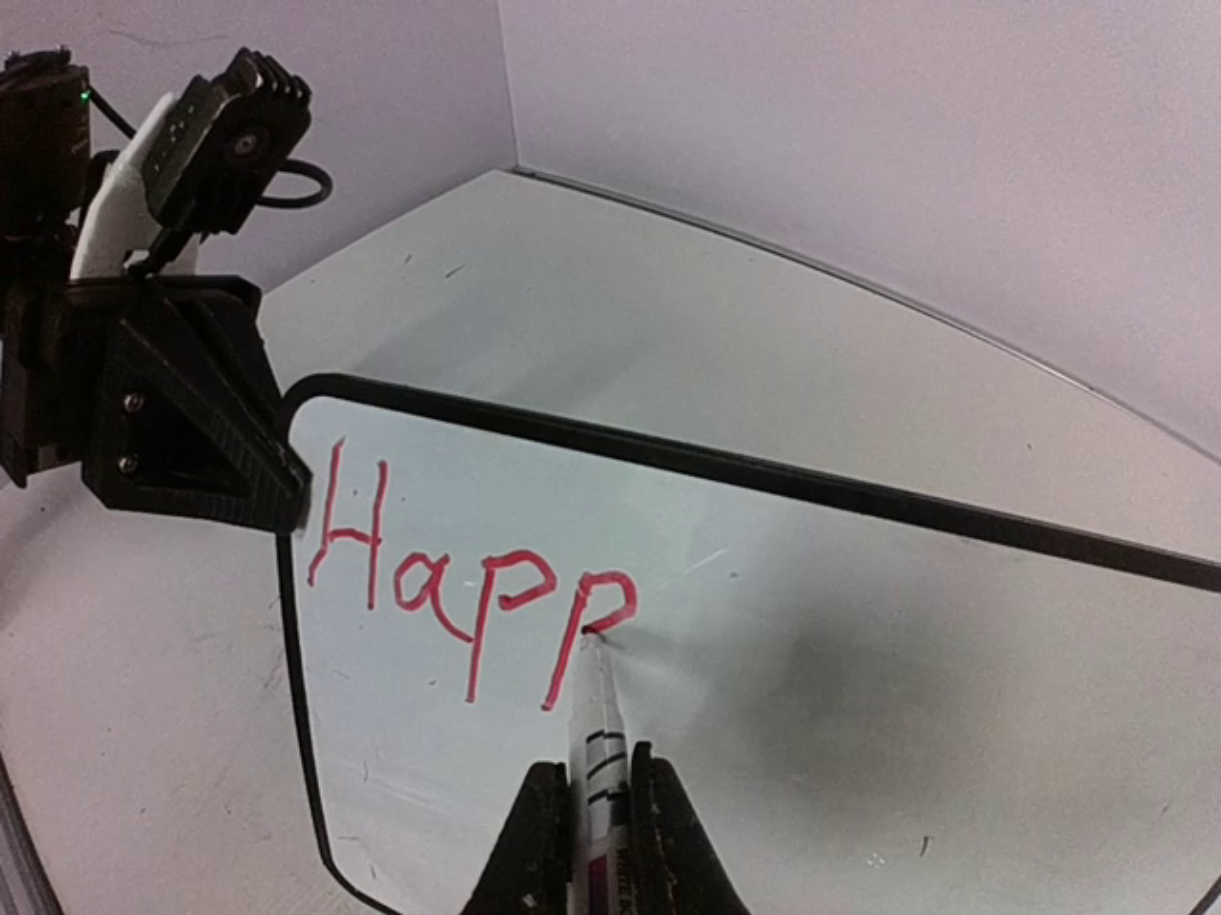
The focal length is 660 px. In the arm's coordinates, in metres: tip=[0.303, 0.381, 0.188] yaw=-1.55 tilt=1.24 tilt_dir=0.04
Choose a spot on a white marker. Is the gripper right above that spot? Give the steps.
White marker: pixel (600, 763)
Where the gripper would land: (632, 905)
Offset right in the picture ≈ -0.001 m
Offset up in the picture ≈ 0.003 m
Picture right, in the arm's axes = (cos(yaw), sin(yaw)) = (cos(-1.55), sin(-1.55)) = (0.021, -1.000)
Picture up, in the arm's axes = (-sin(yaw), cos(yaw)) = (1.000, 0.021)
Move = offset right * picture right + offset up * picture up = -0.001 * (0.021, -1.000) + 0.003 * (1.000, 0.021) = (0.003, 0.001) m
Goal = tip + move = (0.303, 0.381) + (0.003, 0.001) = (0.306, 0.382) m
Distance to move = sqrt(0.003^2 + 0.001^2) = 0.003 m
Lined up (within 0.02 m)? 0.003 < 0.02, so yes
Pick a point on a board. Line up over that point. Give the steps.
Board: pixel (918, 704)
Where the gripper would land: (632, 905)
Offset right in the picture ≈ 0.064 m
Offset up in the picture ≈ 0.019 m
Picture right, in the arm's axes = (cos(yaw), sin(yaw)) = (cos(-1.55), sin(-1.55)) = (0.021, -1.000)
Picture up, in the arm's axes = (-sin(yaw), cos(yaw)) = (1.000, 0.021)
Move = offset right * picture right + offset up * picture up = 0.064 * (0.021, -1.000) + 0.019 * (1.000, 0.021) = (0.020, -0.064) m
Goal = tip + move = (0.303, 0.381) + (0.020, -0.064) = (0.323, 0.317) m
Distance to move = sqrt(0.020^2 + (-0.064)^2) = 0.067 m
Lined up before moving (within 0.02 m)? 0.067 >= 0.02, so no
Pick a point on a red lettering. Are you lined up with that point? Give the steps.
Red lettering: pixel (371, 538)
Where the gripper would land: (632, 905)
Offset right in the picture ≈ -0.062 m
Offset up in the picture ≈ 0.071 m
Picture right, in the arm's axes = (cos(yaw), sin(yaw)) = (cos(-1.55), sin(-1.55)) = (0.021, -1.000)
Picture up, in the arm's axes = (-sin(yaw), cos(yaw)) = (1.000, 0.021)
Move = offset right * picture right + offset up * picture up = -0.062 * (0.021, -1.000) + 0.071 * (1.000, 0.021) = (0.070, 0.063) m
Goal = tip + move = (0.303, 0.381) + (0.070, 0.063) = (0.373, 0.444) m
Distance to move = sqrt(0.070^2 + 0.063^2) = 0.094 m
Lined up (within 0.02 m)? 0.094 >= 0.02, so no
